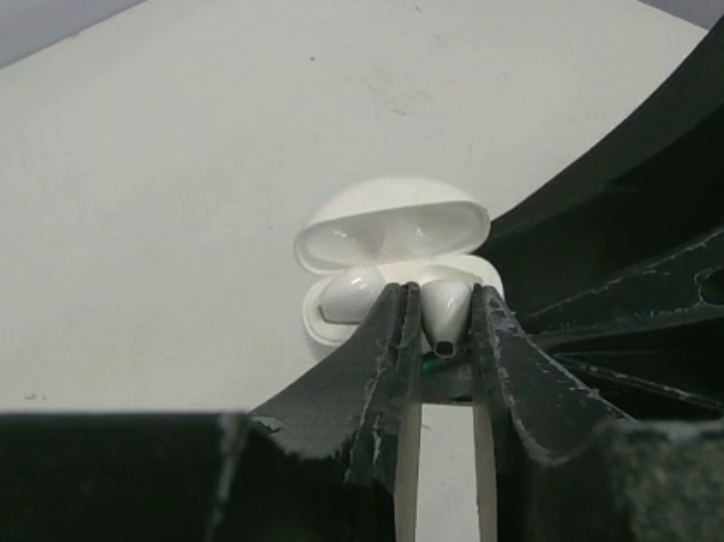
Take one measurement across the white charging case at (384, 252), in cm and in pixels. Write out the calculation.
Actual size ~ 4.4 cm
Opposite edges: (319, 274), (490, 218)
Apparent size = sqrt((490 - 319)**2 + (274 - 218)**2) = 180 px
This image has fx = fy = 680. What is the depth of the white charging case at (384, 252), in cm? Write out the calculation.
Distance = focal length * actual size / apparent size = 680 * 4.4 / 180 = 16.6 cm
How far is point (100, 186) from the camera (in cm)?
47.9
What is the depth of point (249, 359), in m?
0.398
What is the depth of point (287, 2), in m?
0.644
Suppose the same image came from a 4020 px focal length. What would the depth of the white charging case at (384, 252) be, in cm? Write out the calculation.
Distance = focal length * actual size / apparent size = 4020 * 4.4 / 180 = 98.3 cm
